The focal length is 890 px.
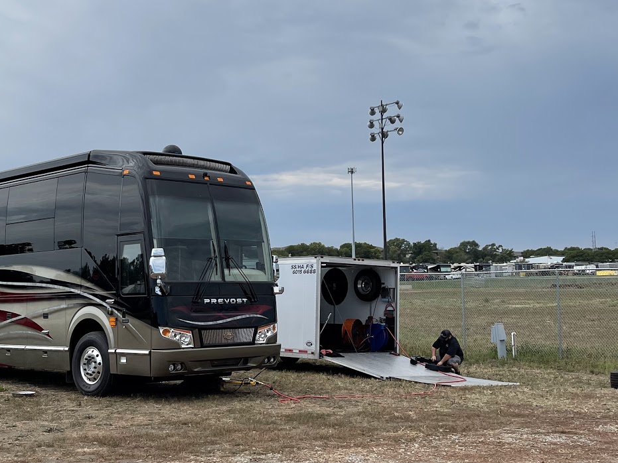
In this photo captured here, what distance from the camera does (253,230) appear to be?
46.0 ft

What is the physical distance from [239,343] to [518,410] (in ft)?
13.5

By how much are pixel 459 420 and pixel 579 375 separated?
640 cm

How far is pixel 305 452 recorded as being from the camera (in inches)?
345

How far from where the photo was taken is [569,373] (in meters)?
16.9

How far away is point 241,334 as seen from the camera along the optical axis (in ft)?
44.1

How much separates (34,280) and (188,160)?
332 cm

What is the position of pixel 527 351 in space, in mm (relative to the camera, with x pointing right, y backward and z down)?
(4677, -19499, 2581)

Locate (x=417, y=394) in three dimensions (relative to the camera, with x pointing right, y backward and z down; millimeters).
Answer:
(1648, -13823, 2503)

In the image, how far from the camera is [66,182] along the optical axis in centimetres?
1405

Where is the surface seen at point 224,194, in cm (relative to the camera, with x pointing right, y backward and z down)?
(-131, -1380, -57)

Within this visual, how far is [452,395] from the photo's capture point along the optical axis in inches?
533

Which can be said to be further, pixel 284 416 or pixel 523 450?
pixel 284 416

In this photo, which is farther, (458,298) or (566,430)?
(458,298)

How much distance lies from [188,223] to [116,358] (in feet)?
7.30

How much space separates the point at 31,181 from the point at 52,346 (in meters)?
2.82

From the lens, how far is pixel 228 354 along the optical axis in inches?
519

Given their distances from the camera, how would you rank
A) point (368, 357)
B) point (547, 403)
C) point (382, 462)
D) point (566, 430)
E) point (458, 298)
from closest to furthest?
point (382, 462)
point (566, 430)
point (547, 403)
point (368, 357)
point (458, 298)

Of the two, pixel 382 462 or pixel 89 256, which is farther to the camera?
pixel 89 256

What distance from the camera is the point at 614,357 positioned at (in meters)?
18.6

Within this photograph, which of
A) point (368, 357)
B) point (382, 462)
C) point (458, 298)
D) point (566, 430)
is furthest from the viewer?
point (458, 298)

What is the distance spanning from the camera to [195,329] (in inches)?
504

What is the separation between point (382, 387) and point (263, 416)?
392cm
